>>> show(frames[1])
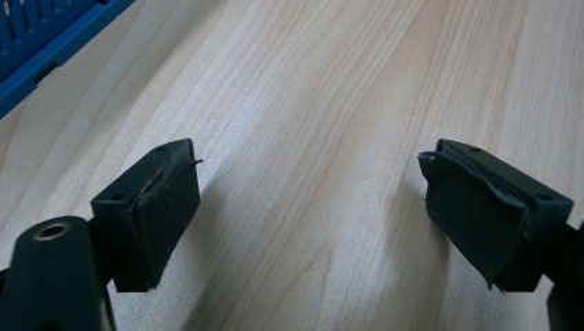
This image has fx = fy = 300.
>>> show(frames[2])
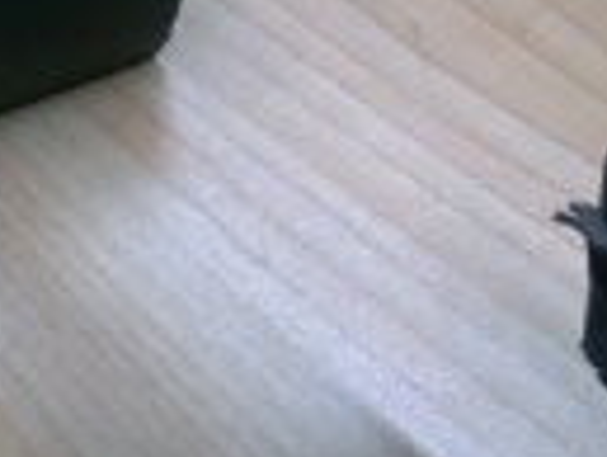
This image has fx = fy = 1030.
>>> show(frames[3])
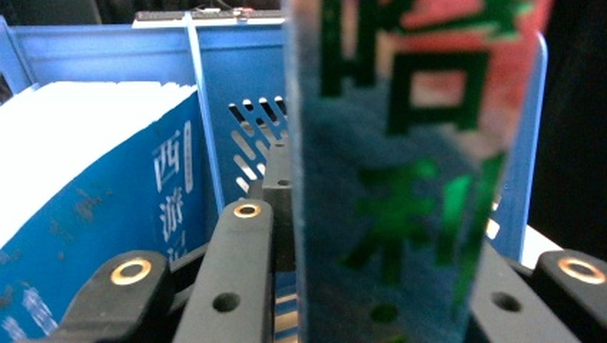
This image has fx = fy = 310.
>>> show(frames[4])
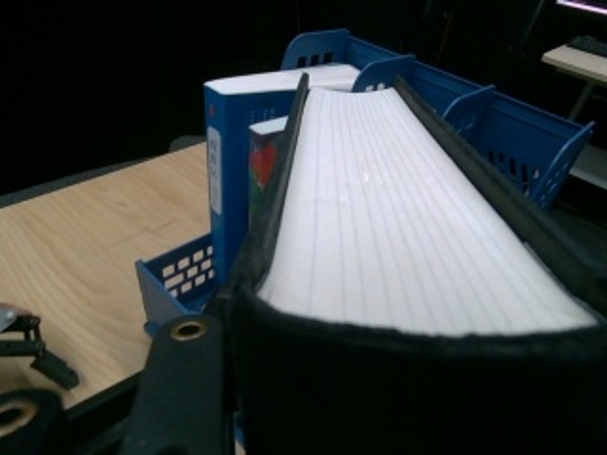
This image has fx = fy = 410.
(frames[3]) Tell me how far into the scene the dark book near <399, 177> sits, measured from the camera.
Roughly 4.3 centimeters from the viewpoint.
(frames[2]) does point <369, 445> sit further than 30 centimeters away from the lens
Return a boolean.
false
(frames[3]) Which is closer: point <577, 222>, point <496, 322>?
Pretty sure it's point <496, 322>.
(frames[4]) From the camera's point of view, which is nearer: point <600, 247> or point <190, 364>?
Going with point <190, 364>.
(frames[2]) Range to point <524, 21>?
It's roughly 16.4 centimeters from the lens.
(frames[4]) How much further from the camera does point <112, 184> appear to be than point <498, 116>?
Something like 28.1 centimeters.
